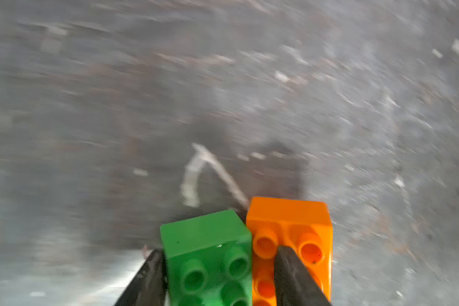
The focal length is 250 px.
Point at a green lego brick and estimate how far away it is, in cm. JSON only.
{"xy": [208, 242], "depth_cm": 8.5}
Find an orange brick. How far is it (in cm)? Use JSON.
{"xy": [294, 223], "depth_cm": 8.9}
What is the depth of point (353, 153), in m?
0.128
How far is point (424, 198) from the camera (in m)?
0.148
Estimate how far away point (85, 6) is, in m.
0.086
